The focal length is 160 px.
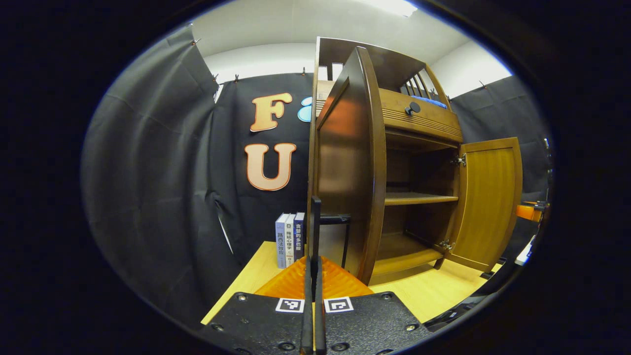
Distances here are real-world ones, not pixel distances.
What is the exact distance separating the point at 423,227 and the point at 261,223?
2.931 feet

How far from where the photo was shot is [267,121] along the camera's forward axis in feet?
2.79

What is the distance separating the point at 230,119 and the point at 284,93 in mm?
383

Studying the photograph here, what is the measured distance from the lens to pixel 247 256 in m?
0.89

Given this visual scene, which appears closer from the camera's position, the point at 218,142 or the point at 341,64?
the point at 341,64

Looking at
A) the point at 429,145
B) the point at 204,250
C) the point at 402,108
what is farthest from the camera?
the point at 204,250

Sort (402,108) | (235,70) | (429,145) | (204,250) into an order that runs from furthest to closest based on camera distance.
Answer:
(235,70) > (204,250) > (429,145) > (402,108)

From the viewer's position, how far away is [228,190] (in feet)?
2.70

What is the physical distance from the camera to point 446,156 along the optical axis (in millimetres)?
455

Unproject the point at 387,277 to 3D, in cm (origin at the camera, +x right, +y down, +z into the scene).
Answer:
(27.7, 43.0, 44.5)

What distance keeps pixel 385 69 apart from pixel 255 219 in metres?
1.22

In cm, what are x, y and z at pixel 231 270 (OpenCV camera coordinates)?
(-53.8, 67.2, 75.5)

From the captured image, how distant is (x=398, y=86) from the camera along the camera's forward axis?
690 mm

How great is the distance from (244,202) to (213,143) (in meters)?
0.44

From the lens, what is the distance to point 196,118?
0.63 meters

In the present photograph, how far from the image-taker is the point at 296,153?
34.69 inches

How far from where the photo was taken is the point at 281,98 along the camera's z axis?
0.85 metres

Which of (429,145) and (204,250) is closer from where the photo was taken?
(429,145)

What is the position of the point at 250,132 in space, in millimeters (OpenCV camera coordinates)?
(-385, -315, 845)

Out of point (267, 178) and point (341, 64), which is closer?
point (341, 64)

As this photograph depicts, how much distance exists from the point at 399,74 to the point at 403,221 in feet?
2.96

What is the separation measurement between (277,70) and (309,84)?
288 millimetres

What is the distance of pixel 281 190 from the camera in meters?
0.89
